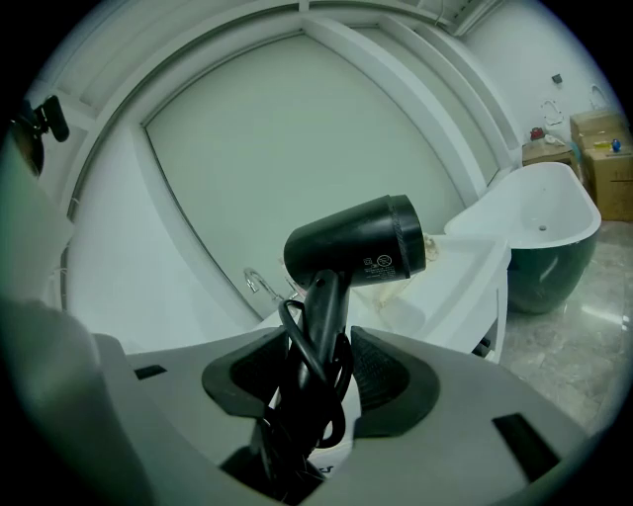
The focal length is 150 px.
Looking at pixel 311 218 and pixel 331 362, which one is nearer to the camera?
pixel 331 362

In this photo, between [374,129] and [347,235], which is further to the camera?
[374,129]

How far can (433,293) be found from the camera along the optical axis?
255 millimetres

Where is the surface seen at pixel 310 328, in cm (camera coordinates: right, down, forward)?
(-0.6, 5.6, 10.3)

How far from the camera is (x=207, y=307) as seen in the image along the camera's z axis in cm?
56.4

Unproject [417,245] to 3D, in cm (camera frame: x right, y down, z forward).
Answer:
(8.1, -0.5, 10.9)

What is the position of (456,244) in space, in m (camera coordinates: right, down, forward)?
(0.333, -0.018, 0.284)

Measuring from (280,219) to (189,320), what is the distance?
0.684 meters

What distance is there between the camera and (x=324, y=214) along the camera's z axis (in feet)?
2.465

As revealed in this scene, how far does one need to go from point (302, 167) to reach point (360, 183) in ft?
1.056

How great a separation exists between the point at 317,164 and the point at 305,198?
0.198 metres

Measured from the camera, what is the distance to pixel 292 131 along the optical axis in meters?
0.691

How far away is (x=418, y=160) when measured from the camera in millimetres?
769

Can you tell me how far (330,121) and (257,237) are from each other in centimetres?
78.6

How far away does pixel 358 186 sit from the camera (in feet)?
2.469

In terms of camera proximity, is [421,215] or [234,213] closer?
[234,213]

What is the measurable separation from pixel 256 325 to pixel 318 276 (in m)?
0.789

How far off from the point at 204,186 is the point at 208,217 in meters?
0.186

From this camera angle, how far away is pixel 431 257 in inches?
12.65

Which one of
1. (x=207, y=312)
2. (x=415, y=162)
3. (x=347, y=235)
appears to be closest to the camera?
(x=347, y=235)

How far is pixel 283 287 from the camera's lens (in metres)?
0.766

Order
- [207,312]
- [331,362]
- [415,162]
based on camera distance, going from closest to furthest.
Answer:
[331,362] → [207,312] → [415,162]

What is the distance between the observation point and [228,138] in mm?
659
